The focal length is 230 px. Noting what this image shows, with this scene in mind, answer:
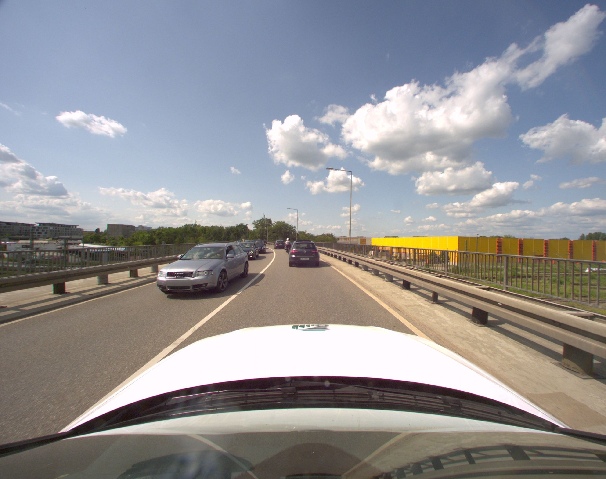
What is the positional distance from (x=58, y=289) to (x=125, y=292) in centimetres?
170

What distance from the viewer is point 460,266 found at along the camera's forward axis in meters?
8.11

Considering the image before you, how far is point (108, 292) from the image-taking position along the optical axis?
6815 millimetres

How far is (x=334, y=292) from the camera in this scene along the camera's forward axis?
21.8 feet

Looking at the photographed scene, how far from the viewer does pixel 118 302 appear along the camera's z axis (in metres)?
5.93

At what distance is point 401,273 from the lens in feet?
20.2

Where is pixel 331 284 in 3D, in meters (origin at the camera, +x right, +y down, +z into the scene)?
(0.84, 1.56, 7.70)

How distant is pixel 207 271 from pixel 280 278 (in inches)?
127

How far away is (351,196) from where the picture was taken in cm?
2355

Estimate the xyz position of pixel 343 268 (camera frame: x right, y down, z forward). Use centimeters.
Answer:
(181, 151, 1139)

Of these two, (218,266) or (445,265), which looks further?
(445,265)

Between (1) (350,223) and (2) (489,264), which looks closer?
(2) (489,264)

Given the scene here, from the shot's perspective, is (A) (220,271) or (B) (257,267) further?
(B) (257,267)

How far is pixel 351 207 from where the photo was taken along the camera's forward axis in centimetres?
2353

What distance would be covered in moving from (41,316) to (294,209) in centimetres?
4877

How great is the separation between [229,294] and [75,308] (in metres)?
3.43

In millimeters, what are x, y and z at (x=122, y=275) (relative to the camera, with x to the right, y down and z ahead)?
(-7627, 1513, 9349)

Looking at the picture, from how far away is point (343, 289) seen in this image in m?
6.90

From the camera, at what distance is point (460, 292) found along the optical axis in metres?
3.86

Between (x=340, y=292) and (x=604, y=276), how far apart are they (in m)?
5.26

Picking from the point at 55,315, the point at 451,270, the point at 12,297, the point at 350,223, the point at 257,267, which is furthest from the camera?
the point at 350,223

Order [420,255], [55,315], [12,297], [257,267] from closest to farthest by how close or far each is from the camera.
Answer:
1. [55,315]
2. [12,297]
3. [420,255]
4. [257,267]

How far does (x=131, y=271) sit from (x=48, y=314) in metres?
4.10
